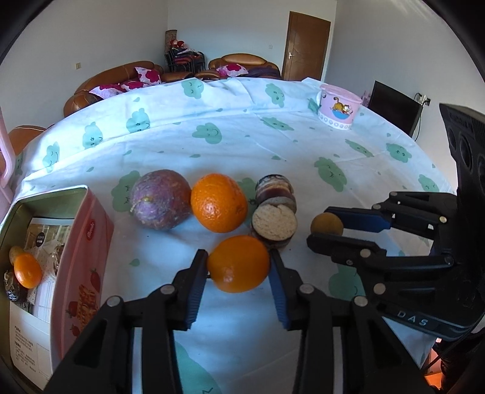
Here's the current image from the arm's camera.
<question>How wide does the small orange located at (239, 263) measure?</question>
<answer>3.8 centimeters</answer>
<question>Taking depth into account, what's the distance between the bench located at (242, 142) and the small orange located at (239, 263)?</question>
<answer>19.5 centimeters</answer>
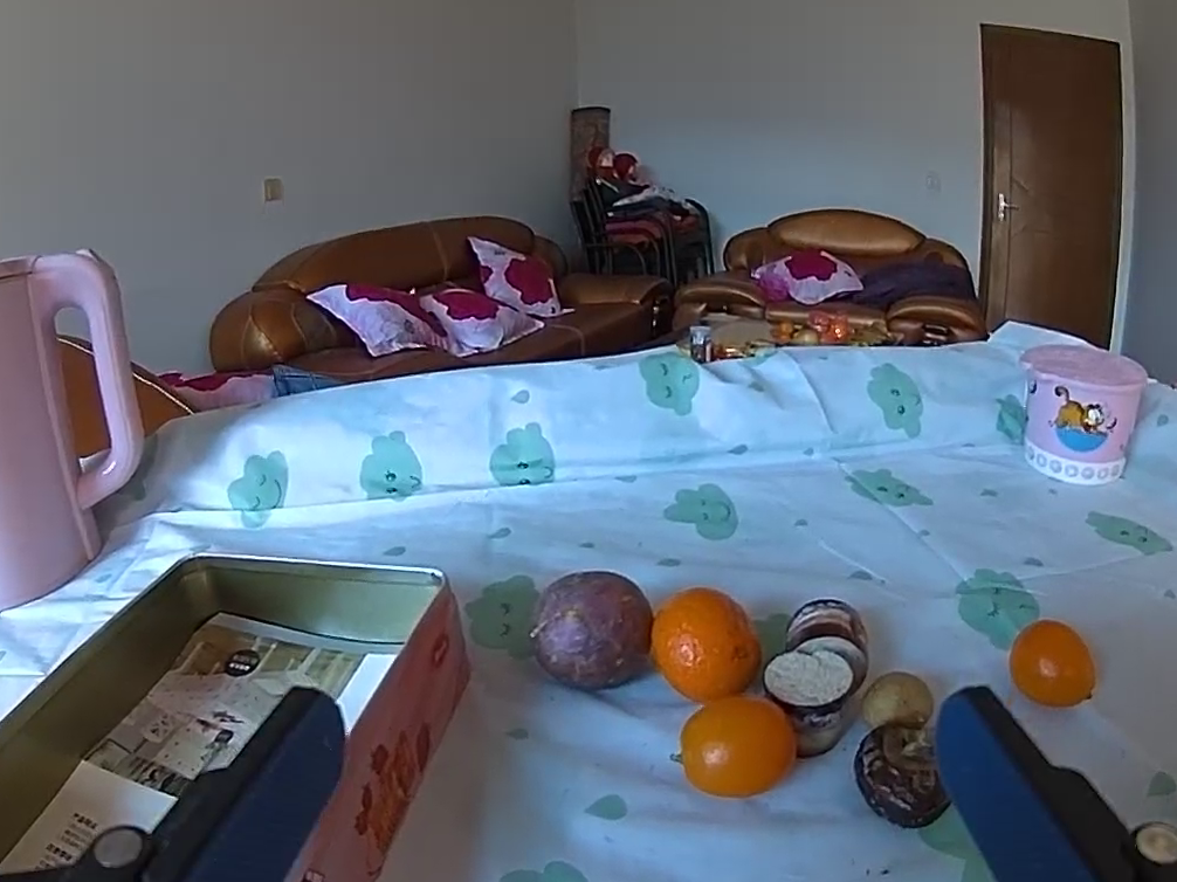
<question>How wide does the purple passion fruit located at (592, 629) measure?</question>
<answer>4.7 centimeters</answer>
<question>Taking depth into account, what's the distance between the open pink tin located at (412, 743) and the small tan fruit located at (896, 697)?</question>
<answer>17.7 centimeters</answer>
